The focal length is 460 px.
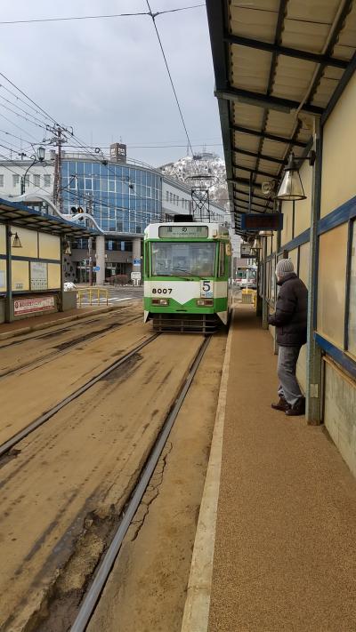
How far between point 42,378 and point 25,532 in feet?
16.4

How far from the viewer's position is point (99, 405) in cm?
652

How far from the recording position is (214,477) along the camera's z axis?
13.1 feet

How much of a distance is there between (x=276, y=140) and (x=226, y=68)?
7.88 ft

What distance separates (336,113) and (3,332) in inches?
451

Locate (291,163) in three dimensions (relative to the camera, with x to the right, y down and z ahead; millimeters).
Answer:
(1286, -1735, 5227)

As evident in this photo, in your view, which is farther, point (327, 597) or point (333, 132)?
point (333, 132)

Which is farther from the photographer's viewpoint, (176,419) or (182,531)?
(176,419)

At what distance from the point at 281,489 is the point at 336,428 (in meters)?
1.12

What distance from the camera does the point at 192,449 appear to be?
16.7 feet

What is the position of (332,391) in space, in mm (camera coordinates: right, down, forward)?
(1596, 782, 4766)

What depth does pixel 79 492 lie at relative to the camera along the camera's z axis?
13.2 feet

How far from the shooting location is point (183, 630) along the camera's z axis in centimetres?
229

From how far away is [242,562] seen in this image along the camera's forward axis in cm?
280

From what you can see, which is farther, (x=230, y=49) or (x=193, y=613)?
(x=230, y=49)

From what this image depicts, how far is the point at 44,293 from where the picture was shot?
19.5m

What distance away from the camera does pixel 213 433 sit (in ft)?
17.6

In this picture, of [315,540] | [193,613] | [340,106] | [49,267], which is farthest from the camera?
[49,267]

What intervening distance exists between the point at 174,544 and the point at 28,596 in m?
1.03

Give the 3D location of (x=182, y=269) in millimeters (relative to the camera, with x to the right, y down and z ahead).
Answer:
(138, -1308, 13031)

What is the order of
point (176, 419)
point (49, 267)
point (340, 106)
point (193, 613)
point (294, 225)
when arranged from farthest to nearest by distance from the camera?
1. point (49, 267)
2. point (294, 225)
3. point (176, 419)
4. point (340, 106)
5. point (193, 613)

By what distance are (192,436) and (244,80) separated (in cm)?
417

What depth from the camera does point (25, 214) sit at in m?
14.9
